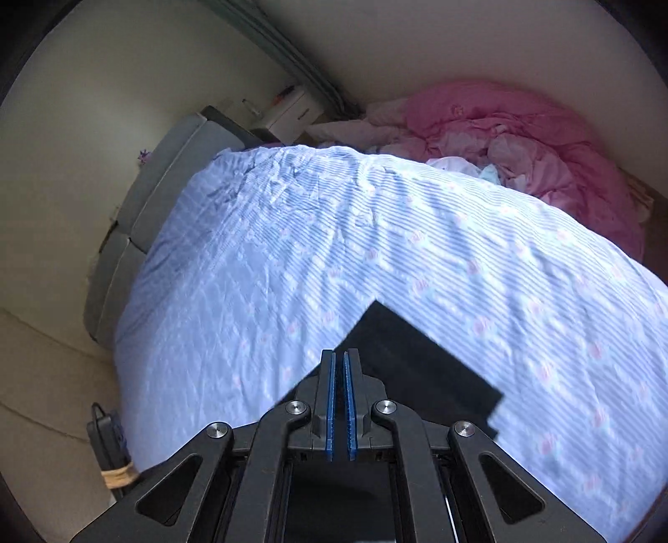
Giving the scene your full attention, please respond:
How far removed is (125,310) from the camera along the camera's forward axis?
1072 mm

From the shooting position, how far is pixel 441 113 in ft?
2.73

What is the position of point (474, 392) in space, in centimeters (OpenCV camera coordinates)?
(12.7, 10.2, 19.1)

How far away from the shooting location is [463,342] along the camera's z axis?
0.722ft

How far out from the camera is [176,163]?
3.766 feet

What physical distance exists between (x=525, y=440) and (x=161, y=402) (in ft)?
2.47

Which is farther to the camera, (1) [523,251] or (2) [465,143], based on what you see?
(2) [465,143]

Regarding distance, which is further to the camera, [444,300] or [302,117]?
[302,117]

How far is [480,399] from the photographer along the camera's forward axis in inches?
7.24

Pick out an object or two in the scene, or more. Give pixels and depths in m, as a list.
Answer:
- pants [418, 368]: 0.233 m
- sheet [292, 251]: 0.438 m
- grey padded headboard [138, 217]: 1.177 m
- white bedside cabinet [292, 113]: 1.380 m
- crumpled pink quilt [522, 138]: 0.594 m

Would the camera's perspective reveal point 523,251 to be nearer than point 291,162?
Yes

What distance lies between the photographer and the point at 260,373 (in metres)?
0.35

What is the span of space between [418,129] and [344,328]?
1103 millimetres

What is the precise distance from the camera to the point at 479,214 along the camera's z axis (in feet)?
0.86

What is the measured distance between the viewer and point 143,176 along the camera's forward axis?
3.720 feet

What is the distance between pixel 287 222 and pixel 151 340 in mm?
691

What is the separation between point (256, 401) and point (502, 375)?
317 mm

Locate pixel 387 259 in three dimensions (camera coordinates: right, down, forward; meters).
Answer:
(0.066, -0.026, 0.315)
